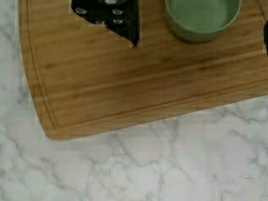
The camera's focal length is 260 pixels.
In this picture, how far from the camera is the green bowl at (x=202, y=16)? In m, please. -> 0.433 meters
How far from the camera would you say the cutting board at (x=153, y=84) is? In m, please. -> 0.419 meters
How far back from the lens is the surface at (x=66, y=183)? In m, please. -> 0.416 meters
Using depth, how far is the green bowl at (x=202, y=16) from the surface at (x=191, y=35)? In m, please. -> 0.063 meters
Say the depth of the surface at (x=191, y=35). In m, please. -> 0.396 meters
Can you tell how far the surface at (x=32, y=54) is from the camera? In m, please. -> 0.434 meters
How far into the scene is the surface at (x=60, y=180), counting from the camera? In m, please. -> 0.417 meters
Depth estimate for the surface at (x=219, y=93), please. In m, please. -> 0.417 meters
